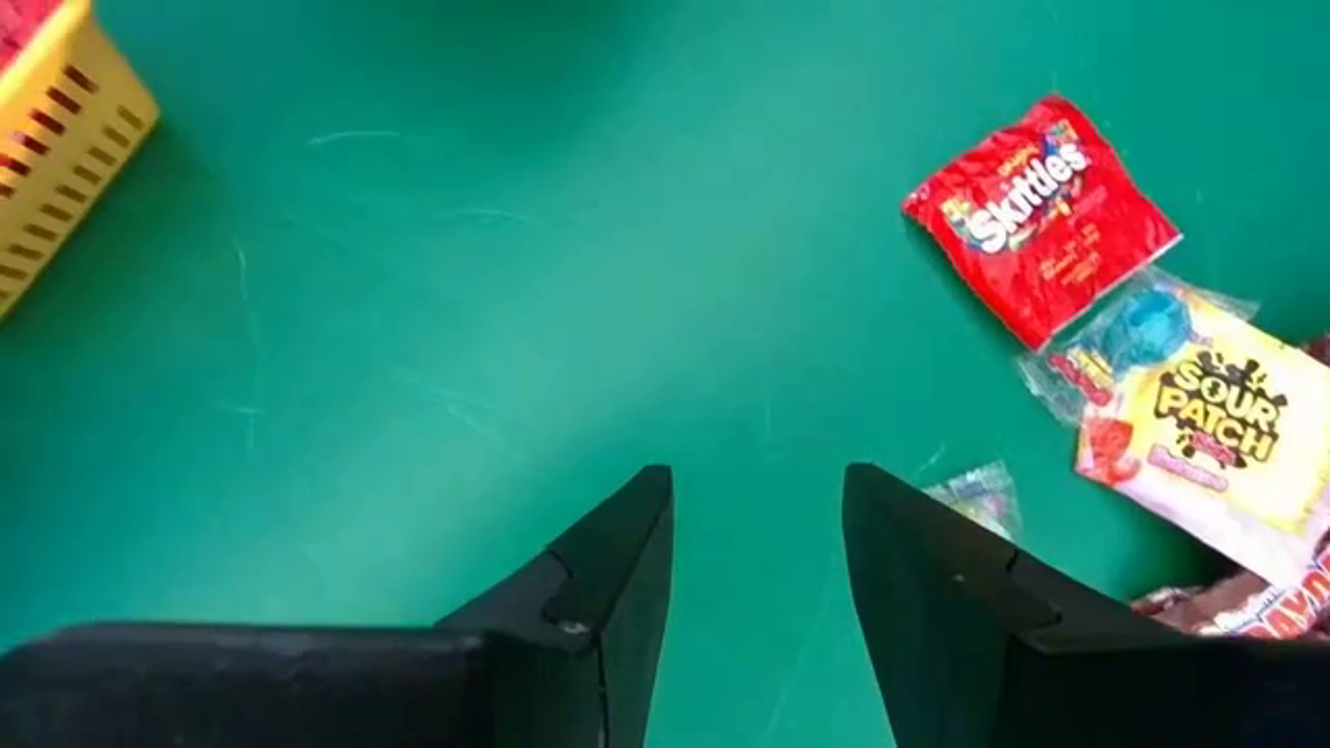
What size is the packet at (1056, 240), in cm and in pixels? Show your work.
Physical span ≈ 7.2 cm
Edges: (979, 143), (1101, 296)
Span in the image = √((1101 - 979)² + (296 - 143)²) = 196 px
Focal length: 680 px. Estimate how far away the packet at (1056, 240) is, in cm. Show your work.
Depth = focal length · physical span / span in the image = 680 · 7.2 / 196 = 25.0 cm
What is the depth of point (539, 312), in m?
0.227
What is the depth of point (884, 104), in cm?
25.1
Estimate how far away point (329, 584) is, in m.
0.209
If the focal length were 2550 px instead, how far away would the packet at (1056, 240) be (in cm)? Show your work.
Depth = focal length · physical span / span in the image = 2550 · 7.2 / 196 = 93.7 cm
